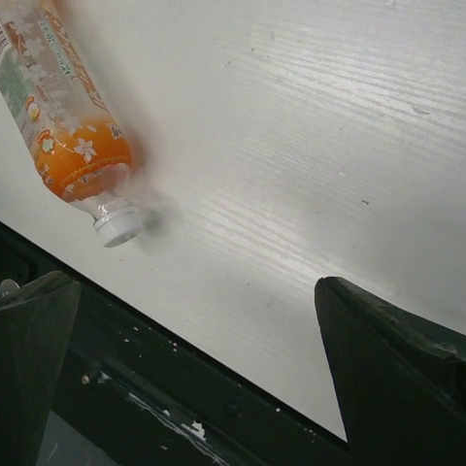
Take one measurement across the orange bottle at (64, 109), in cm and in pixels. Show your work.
Real size ≈ 5.9 cm
Opposite edges: (20, 131), (98, 93)
Size in the image = √((98 - 20)² + (131 - 93)²) = 87 px
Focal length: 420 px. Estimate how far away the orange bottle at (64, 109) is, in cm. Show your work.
Depth = focal length · real size / size in the image = 420 · 5.9 / 87 = 28.5 cm
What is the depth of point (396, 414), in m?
0.088
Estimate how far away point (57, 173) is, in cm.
27.0
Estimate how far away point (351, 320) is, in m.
0.114
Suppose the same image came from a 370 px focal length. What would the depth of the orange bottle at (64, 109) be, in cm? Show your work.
Depth = focal length · real size / size in the image = 370 · 5.9 / 87 = 25.1 cm
